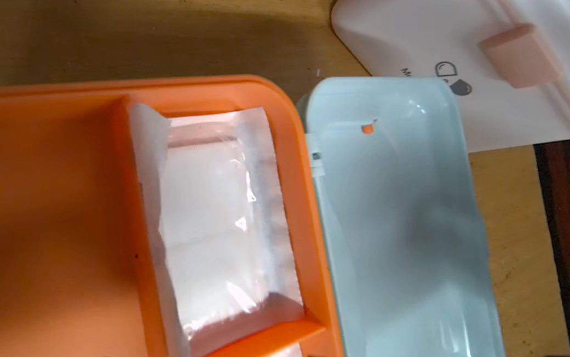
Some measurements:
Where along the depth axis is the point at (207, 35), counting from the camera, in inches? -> 11.6 in
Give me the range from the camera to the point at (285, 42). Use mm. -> 343 mm
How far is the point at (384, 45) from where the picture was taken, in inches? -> 13.8 in
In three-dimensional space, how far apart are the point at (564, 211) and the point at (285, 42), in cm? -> 49.1 cm
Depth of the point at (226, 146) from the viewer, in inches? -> 6.7 in
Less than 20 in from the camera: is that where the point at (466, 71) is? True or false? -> true
